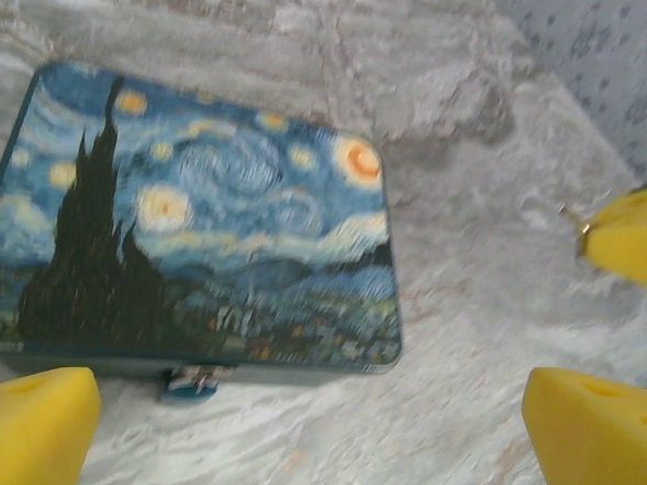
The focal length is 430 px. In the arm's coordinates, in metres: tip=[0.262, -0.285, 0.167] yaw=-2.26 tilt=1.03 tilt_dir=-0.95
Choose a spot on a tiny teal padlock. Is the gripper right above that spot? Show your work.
Tiny teal padlock: pixel (193, 383)
Spot straight below the gripper: (190, 440)
Offset right in the picture ~ -0.009 m
Offset up in the picture ~ 0.020 m
Picture right, in the arm's axes = (cos(yaw), sin(yaw)) = (cos(-2.26), sin(-2.26)) = (-0.636, -0.772)
Picture up, in the arm's axes = (-sin(yaw), cos(yaw)) = (0.772, -0.636)
Move = offset right * picture right + offset up * picture up = -0.009 * (-0.636, -0.772) + 0.020 * (0.772, -0.636) = (0.021, -0.006) m
New position = tip + move = (0.262, -0.285) + (0.021, -0.006) = (0.283, -0.291) m
Length of the move = sqrt(0.021**2 + (-0.006)**2) = 0.022 m
Lined up (within 0.02 m)? 0.022 >= 0.02, so no
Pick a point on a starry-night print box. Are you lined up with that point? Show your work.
Starry-night print box: pixel (202, 208)
Spot straight below the gripper: (190, 440)
Offset right in the picture ~ -0.021 m, after correcting for the viewing angle (in raw pixels, the point is right of the landing spot)
Offset up in the picture ~ 0.085 m
Picture right, in the arm's axes = (cos(yaw), sin(yaw)) = (cos(-2.26), sin(-2.26)) = (-0.636, -0.772)
Picture up, in the arm's axes = (-sin(yaw), cos(yaw)) = (0.772, -0.636)
Move = offset right * picture right + offset up * picture up = -0.021 * (-0.636, -0.772) + 0.085 * (0.772, -0.636) = (0.079, -0.038) m
New position = tip + move = (0.262, -0.285) + (0.079, -0.038) = (0.341, -0.323) m
Length of the move = sqrt(0.079**2 + (-0.038)**2) = 0.088 m
Lined up (within 0.02 m)? 0.088 >= 0.02, so no
